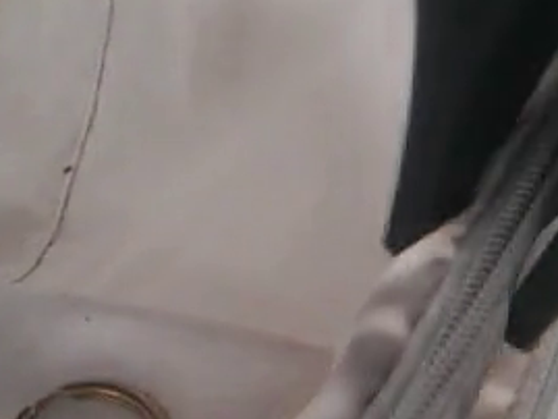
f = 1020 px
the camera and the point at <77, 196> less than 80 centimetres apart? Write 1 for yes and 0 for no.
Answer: 1
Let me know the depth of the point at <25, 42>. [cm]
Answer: 38.4 centimetres
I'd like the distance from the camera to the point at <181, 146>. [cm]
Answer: 36.0 centimetres
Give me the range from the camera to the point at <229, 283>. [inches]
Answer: 13.3 inches
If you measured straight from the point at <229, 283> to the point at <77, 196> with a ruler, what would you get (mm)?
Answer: 65 millimetres
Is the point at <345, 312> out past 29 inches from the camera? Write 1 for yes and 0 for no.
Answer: 0
